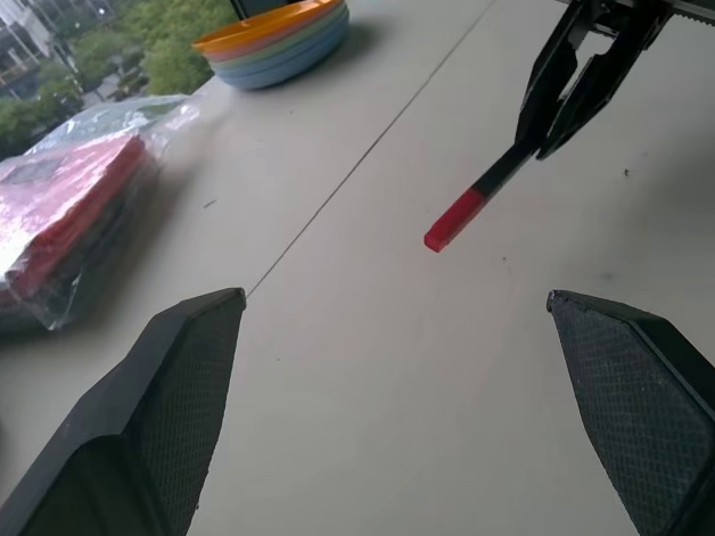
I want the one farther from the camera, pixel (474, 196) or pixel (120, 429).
pixel (474, 196)
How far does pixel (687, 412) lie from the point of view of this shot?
62 mm
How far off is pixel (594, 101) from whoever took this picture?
196 mm
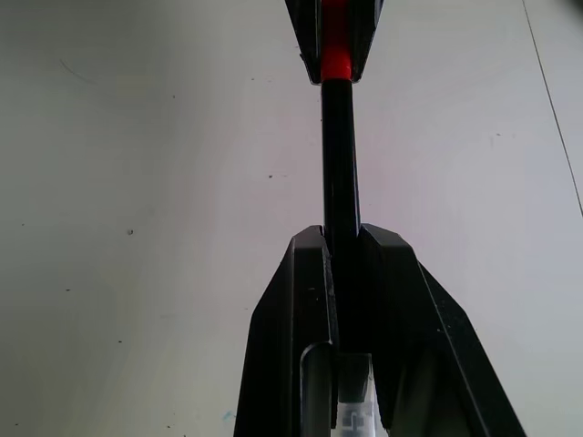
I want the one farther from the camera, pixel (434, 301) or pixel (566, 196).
pixel (566, 196)
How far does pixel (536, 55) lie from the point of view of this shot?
274 mm
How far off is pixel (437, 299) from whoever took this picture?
65 mm
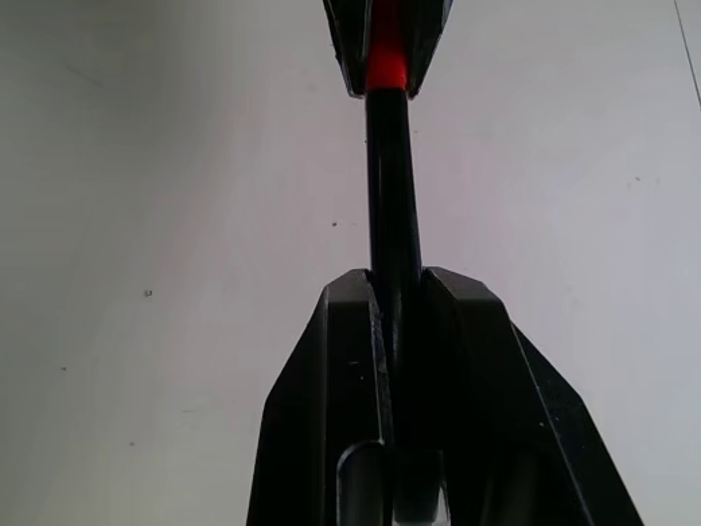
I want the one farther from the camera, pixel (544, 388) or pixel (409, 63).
pixel (409, 63)
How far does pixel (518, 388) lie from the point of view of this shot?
65 mm
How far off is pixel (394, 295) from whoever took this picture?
88 mm
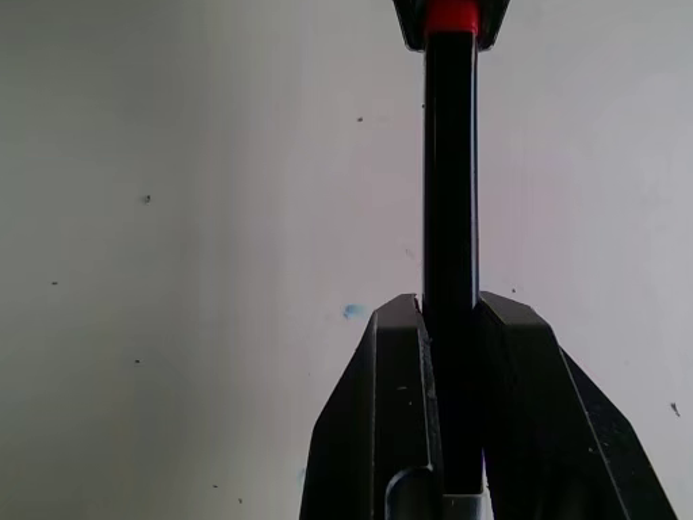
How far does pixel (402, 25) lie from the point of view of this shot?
99 mm
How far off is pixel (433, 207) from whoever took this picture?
90 mm
